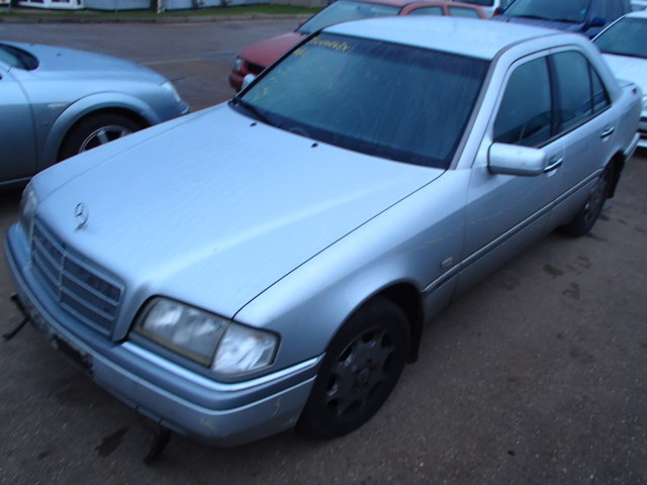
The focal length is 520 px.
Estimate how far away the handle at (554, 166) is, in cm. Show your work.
Opposite edges: (543, 170), (562, 162)
Physical size ≈ 11.2 cm
Apparent size = sqrt((562 - 543)^2 + (170 - 162)^2) = 21 px
Distance from the camera = focal length * physical size / apparent size = 520 * 11.2 / 21 = 277.3 cm
